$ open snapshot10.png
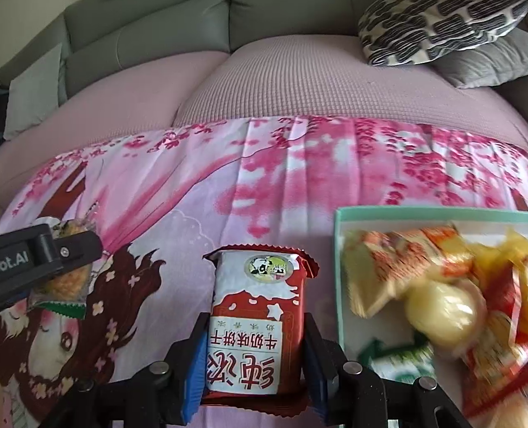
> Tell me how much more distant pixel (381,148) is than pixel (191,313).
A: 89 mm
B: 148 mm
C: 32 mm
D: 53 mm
A
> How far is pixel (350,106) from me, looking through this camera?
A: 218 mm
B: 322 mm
B
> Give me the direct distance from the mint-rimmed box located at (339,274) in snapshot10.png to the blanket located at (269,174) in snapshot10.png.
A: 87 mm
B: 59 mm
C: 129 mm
C
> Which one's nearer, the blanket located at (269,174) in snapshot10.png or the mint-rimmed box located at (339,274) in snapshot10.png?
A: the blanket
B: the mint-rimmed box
B
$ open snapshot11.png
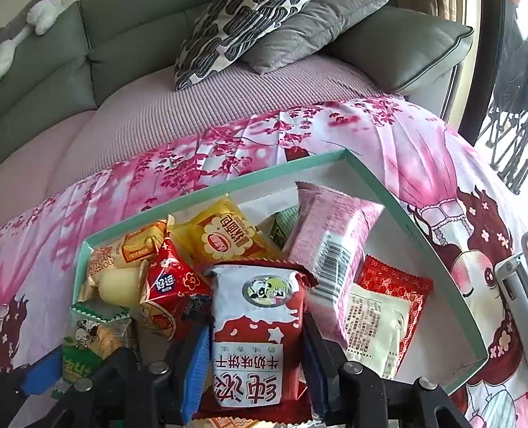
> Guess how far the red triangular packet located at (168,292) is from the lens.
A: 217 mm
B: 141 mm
B
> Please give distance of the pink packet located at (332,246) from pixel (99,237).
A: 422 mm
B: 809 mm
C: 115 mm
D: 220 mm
D
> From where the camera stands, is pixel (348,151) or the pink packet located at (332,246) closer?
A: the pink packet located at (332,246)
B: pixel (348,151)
A
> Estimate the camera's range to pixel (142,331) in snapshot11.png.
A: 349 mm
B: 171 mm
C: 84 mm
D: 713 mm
B
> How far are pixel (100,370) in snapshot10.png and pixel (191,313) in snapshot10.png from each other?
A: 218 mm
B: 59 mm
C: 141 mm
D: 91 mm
D
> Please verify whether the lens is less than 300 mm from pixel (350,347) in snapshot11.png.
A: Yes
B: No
A
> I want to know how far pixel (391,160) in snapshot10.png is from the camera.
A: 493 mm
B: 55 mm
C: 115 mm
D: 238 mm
D
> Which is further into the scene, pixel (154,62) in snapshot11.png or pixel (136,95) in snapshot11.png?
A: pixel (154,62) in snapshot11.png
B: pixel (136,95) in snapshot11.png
A
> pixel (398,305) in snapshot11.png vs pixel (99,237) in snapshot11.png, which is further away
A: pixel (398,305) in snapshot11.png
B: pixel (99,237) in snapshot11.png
B
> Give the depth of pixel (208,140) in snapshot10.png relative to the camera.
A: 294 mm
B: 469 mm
A
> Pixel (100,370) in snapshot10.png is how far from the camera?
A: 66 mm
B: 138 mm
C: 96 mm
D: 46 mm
B
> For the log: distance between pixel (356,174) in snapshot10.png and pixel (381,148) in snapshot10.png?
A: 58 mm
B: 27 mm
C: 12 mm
A
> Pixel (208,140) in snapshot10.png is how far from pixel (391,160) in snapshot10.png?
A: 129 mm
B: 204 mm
B
